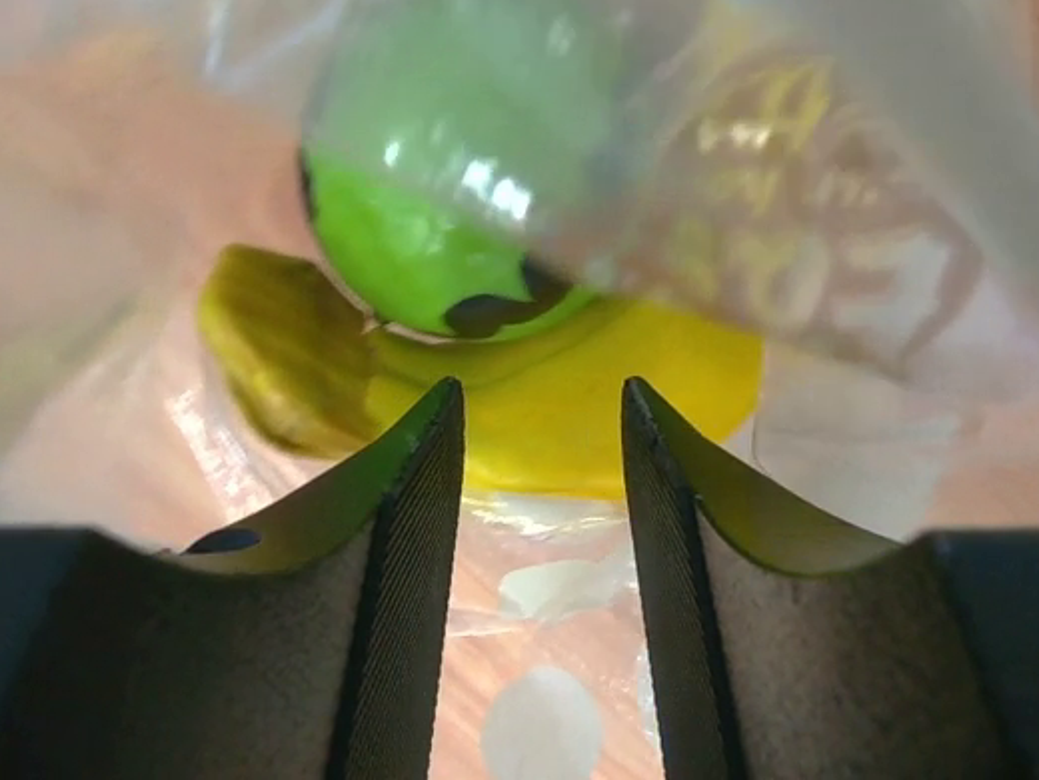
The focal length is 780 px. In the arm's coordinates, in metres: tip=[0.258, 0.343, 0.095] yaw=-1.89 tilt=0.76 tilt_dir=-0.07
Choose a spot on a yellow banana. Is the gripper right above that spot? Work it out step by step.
Yellow banana: pixel (598, 411)
Where the gripper would land: (577, 366)
Offset right in the picture ≈ 0.005 m
Offset up in the picture ≈ -0.010 m
Picture right, in the arm's axes = (cos(yaw), sin(yaw)) = (cos(-1.89), sin(-1.89)) = (-0.314, -0.949)
Picture up, in the arm's axes = (-sin(yaw), cos(yaw)) = (0.949, -0.314)
Move = offset right × picture right + offset up × picture up = 0.005 × (-0.314, -0.949) + (-0.010) × (0.949, -0.314) = (-0.011, -0.002) m
Goal = tip + move = (0.258, 0.343) + (-0.011, -0.002) = (0.247, 0.341) m
Distance to move = √((-0.011)² + (-0.002)²) = 0.011 m
Lined up (within 0.02 m)? 0.011 < 0.02, so yes
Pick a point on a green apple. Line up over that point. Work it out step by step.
Green apple: pixel (444, 181)
Where the gripper would land: (577, 366)
Offset right in the picture ≈ -0.027 m
Offset up in the picture ≈ 0.043 m
Picture right, in the arm's axes = (cos(yaw), sin(yaw)) = (cos(-1.89), sin(-1.89)) = (-0.314, -0.949)
Picture up, in the arm's axes = (-sin(yaw), cos(yaw)) = (0.949, -0.314)
Move = offset right × picture right + offset up × picture up = -0.027 × (-0.314, -0.949) + 0.043 × (0.949, -0.314) = (0.049, 0.012) m
Goal = tip + move = (0.258, 0.343) + (0.049, 0.012) = (0.307, 0.355) m
Distance to move = √(0.049² + 0.012²) = 0.050 m
Already lined up (within 0.02 m)? 0.050 ≥ 0.02, so no
